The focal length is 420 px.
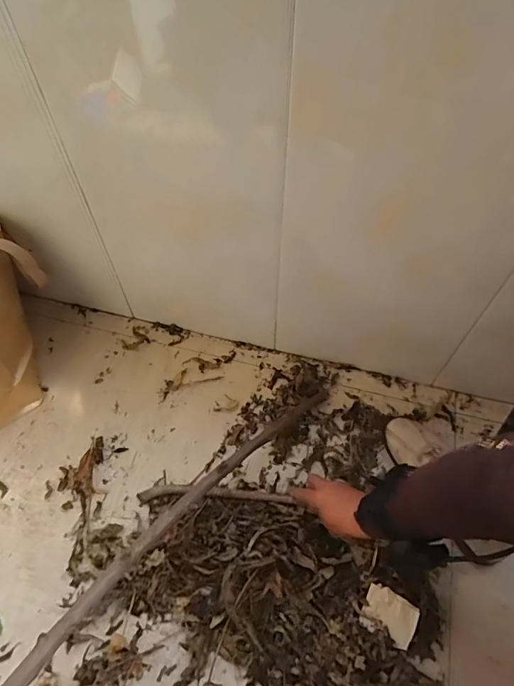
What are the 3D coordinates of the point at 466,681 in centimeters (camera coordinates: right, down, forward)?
(27.5, 44.4, 55.6)

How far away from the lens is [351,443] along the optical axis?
0.73 meters

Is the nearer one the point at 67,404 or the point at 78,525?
the point at 78,525

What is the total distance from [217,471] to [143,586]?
0.19 metres

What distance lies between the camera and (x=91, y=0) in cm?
122.5

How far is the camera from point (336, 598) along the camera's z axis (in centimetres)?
58.7

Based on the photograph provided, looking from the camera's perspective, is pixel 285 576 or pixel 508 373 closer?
pixel 285 576

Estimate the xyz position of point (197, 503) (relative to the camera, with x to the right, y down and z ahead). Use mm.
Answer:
(-80, 215, 567)

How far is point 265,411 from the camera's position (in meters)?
0.77

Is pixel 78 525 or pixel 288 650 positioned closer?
pixel 288 650

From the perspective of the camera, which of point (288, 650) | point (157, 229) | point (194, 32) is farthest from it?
point (194, 32)

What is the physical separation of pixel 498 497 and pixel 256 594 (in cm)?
38.0

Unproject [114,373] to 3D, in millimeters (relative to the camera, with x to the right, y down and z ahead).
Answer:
(-273, 59, 812)

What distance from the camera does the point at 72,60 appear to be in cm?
140.7

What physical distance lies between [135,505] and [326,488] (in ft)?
1.00

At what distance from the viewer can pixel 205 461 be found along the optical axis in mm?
715

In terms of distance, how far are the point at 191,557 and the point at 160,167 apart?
3.687 ft

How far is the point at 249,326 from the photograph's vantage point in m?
0.81

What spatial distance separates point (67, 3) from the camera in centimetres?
126.8

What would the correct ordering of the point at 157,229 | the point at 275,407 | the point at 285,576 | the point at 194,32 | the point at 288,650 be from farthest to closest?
1. the point at 194,32
2. the point at 275,407
3. the point at 157,229
4. the point at 285,576
5. the point at 288,650

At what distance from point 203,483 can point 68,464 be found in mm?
279

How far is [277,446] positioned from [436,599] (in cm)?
31.2

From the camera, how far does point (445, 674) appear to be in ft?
1.83
